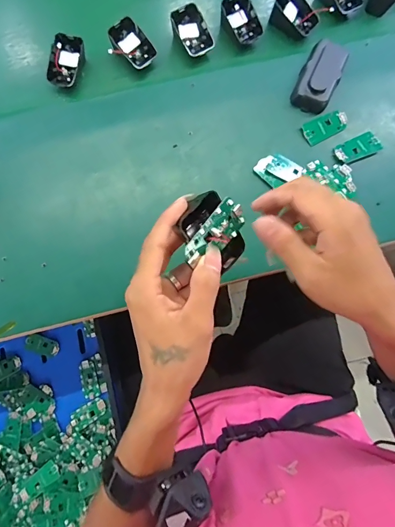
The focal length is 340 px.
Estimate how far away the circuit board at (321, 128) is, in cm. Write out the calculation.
Edges: (303, 137), (346, 116)
Real size ≈ 6.5 cm
Size in pixels = √((346 - 303)² + (137 - 116)²) = 48 px
Distance from the camera = focal length · real size / size in pixels = 340 · 6.5 / 48 = 46.0 cm
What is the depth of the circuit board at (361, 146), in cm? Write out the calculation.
Edges: (336, 159), (378, 139)
Real size ≈ 6.3 cm
Size in pixels = √((378 - 336)² + (159 - 139)²) = 47 px
Distance from the camera = focal length · real size / size in pixels = 340 · 6.3 / 47 = 45.6 cm
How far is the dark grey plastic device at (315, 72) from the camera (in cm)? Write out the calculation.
Edges: (337, 44), (302, 110)
Real size ≈ 10.4 cm
Size in pixels = √((337 - 302)² + (110 - 44)²) = 75 px
Distance from the camera = focal length · real size / size in pixels = 340 · 10.4 / 75 = 47.1 cm
